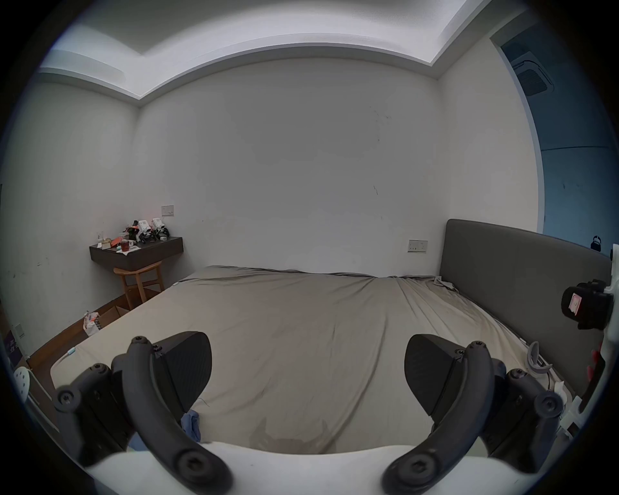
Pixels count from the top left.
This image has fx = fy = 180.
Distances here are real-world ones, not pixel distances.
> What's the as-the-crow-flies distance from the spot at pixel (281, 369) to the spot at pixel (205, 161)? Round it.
about 5 ft
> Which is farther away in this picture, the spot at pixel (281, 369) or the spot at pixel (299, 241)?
the spot at pixel (299, 241)
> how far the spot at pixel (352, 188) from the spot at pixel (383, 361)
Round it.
about 4 ft
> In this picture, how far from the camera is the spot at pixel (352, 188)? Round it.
about 4 ft
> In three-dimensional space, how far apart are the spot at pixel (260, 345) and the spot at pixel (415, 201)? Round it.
about 4 ft
